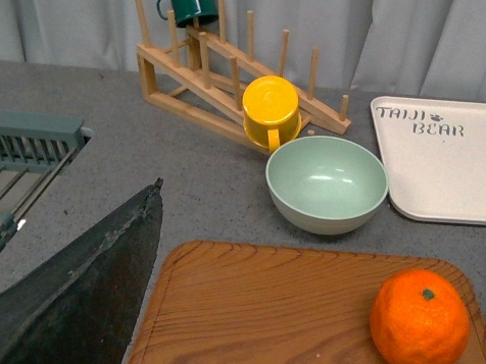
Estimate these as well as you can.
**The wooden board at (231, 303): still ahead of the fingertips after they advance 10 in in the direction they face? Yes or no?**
no

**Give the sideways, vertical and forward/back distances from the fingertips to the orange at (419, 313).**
right 3.3 in, down 7.9 in, forward 4.3 in

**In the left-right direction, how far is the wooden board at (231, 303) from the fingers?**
left 2.5 in

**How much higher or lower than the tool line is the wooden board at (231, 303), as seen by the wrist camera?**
down 10.1 in

